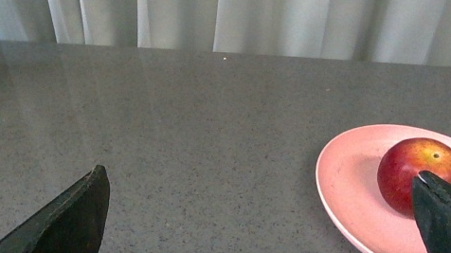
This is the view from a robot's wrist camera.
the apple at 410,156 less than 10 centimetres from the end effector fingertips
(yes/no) no
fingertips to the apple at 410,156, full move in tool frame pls right: 17.5 centimetres, down: 15.9 centimetres, forward: 21.3 centimetres
